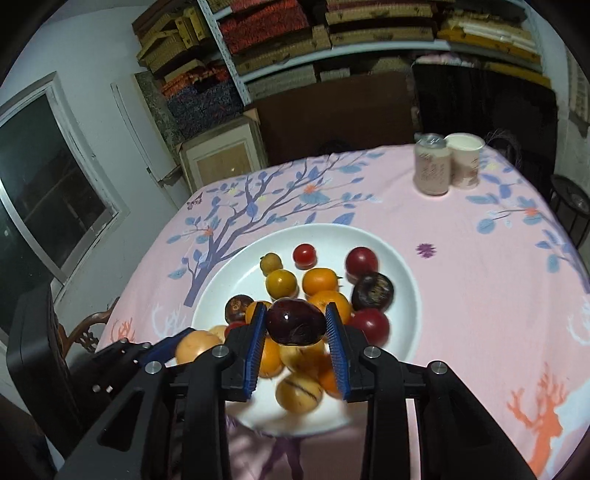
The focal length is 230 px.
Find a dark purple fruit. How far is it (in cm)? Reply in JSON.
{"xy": [295, 319], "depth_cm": 10.9}
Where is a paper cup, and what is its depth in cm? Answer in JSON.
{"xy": [464, 160], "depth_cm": 27.1}
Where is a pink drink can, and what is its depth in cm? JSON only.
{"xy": [431, 168], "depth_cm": 29.2}
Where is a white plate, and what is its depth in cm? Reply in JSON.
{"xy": [406, 291], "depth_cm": 20.6}
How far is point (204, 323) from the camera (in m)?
0.256
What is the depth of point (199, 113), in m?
1.227
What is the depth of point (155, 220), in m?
1.277
